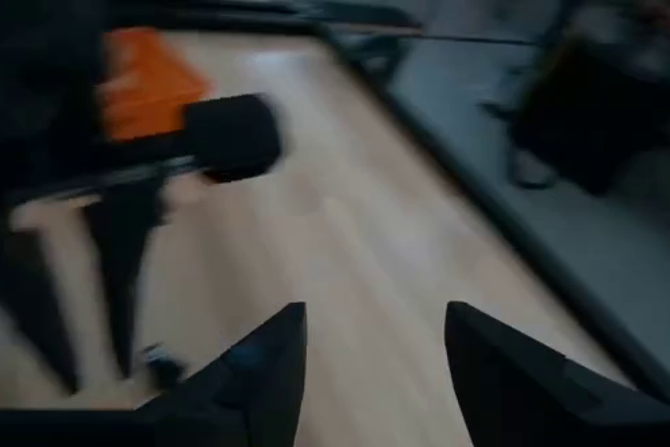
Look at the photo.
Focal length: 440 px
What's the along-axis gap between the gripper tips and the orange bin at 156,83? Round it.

33 cm

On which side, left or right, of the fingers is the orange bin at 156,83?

left

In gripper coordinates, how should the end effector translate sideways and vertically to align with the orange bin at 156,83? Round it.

left 17 cm; up 5 cm

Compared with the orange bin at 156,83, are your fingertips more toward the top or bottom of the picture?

bottom

